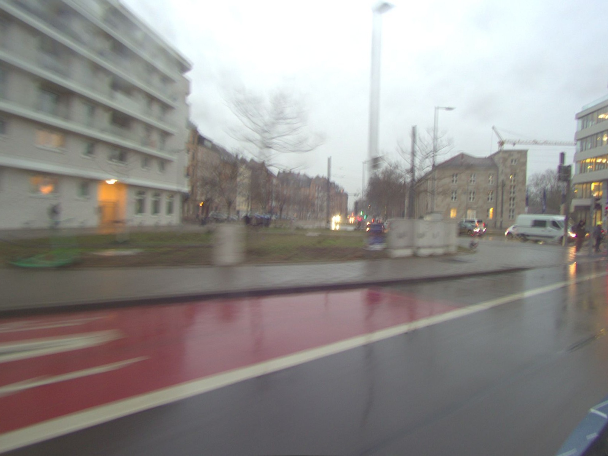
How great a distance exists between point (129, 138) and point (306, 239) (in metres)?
20.2

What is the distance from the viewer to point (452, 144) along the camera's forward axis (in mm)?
18611

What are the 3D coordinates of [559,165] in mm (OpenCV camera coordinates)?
(19945, -4695, 29537)

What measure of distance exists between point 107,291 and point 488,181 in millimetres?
83666

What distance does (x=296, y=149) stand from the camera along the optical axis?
41.9 feet

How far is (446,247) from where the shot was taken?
15871 mm

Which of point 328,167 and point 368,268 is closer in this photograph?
point 368,268

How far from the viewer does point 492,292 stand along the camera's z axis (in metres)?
8.44

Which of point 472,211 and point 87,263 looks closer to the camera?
point 87,263

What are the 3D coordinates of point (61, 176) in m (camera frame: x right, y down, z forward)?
(-17.44, -3.58, 26.92)

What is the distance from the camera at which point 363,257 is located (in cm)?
1300

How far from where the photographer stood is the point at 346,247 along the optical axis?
17341mm

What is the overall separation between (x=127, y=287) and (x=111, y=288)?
0.97 feet

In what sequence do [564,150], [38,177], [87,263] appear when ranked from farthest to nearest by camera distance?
[564,150] → [38,177] → [87,263]

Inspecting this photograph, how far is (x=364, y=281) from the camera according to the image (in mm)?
9172

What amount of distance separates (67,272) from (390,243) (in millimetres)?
10396

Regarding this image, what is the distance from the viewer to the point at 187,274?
896cm

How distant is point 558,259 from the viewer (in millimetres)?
16337

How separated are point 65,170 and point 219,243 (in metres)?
21.8

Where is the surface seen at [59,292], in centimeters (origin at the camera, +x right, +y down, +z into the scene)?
(-445, 114, 685)

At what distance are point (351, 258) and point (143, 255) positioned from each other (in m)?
6.74

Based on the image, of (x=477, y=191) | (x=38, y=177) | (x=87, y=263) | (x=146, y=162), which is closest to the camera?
(x=87, y=263)

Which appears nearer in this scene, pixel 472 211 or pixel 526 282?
pixel 526 282
